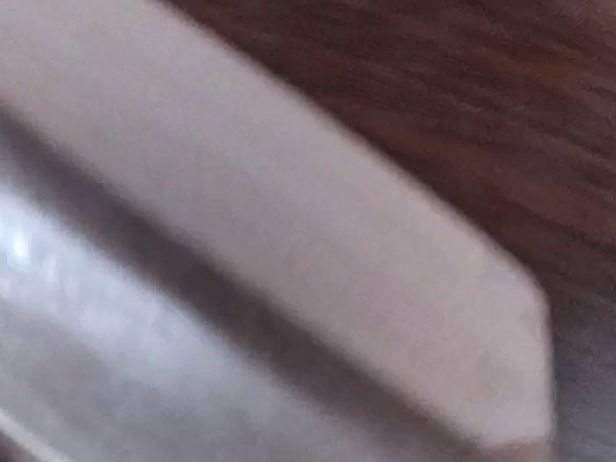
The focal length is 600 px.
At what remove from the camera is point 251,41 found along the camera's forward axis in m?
0.047

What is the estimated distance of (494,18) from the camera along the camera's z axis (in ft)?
0.134

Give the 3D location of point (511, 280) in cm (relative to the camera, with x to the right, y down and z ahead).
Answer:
(1.8, 0.4, 5.1)

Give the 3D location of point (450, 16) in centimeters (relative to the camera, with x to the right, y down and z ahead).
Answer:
(1.1, -1.6, 4.2)

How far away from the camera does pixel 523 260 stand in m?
0.051

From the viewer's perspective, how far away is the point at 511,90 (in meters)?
0.043

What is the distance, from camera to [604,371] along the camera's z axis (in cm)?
5.4

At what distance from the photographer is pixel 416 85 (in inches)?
1.78

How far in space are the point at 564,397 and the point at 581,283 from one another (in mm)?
15

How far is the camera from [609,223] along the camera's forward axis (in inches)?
1.82

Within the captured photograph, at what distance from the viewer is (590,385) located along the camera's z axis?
0.182 ft

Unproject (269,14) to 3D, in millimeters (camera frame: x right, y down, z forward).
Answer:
(-3, -17, 45)

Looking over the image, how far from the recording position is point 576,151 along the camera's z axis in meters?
0.044
